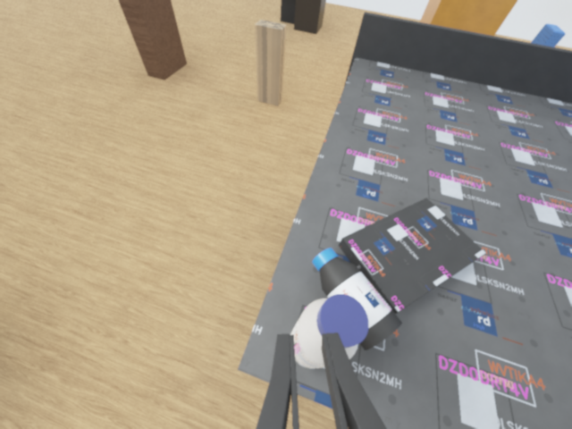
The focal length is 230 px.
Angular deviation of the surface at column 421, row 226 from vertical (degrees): 90 degrees
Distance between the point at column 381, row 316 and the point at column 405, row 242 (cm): 12 centimetres
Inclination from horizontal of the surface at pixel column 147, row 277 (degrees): 0 degrees
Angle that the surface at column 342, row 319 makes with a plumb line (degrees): 90 degrees
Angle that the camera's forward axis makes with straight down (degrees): 35 degrees
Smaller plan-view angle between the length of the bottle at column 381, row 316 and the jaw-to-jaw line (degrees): 59 degrees
